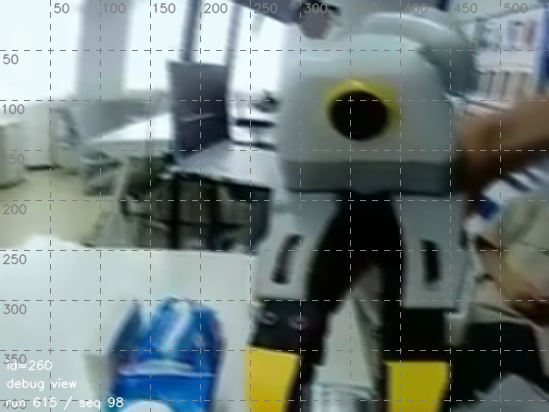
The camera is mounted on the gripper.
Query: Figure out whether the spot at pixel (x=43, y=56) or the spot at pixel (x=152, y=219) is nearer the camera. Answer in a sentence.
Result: The nearer one is the spot at pixel (x=152, y=219).
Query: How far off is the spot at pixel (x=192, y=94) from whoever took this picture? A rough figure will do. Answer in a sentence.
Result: I'd estimate 3 feet.
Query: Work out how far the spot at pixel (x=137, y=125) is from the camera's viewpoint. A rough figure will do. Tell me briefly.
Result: Close to 8 feet.
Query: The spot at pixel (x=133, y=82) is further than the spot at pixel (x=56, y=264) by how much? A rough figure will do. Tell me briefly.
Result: Approximately 12 feet.
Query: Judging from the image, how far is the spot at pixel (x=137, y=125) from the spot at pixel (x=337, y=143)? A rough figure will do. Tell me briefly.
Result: Close to 8 feet.
